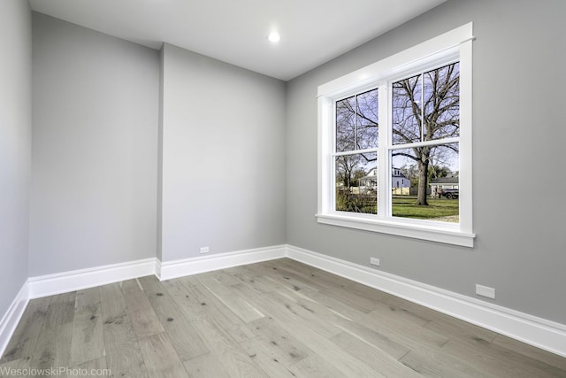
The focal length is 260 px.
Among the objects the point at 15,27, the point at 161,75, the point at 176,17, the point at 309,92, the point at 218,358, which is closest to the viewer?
the point at 218,358

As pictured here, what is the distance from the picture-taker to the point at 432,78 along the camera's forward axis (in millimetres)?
2762

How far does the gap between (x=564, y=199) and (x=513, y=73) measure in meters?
1.04

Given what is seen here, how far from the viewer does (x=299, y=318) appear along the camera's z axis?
2.34 m

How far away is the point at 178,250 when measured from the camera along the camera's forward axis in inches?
132

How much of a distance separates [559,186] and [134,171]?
4.07m

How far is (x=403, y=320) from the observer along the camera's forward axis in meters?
2.31

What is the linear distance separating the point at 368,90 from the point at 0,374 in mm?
4084

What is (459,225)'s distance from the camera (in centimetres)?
246

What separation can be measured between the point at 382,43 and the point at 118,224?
12.3 feet

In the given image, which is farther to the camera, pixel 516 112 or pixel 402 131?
pixel 402 131

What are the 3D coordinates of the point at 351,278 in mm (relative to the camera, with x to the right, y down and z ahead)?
(858, 1118, 3303)

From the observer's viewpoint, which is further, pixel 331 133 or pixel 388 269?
pixel 331 133

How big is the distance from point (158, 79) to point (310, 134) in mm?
2197

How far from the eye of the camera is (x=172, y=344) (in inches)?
76.2

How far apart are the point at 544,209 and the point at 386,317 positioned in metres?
1.47

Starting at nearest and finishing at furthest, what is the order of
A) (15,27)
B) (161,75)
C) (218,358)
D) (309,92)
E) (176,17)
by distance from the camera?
(218,358) < (15,27) < (176,17) < (161,75) < (309,92)

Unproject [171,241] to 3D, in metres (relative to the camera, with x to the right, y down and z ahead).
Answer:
(-1.40, 0.65, 3.30)

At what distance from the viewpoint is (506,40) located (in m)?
2.13

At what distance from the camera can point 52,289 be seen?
2777 mm

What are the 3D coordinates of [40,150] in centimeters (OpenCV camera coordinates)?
(-253, -40, 275)

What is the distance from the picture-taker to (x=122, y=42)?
3217 mm

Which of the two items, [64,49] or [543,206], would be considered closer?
[543,206]
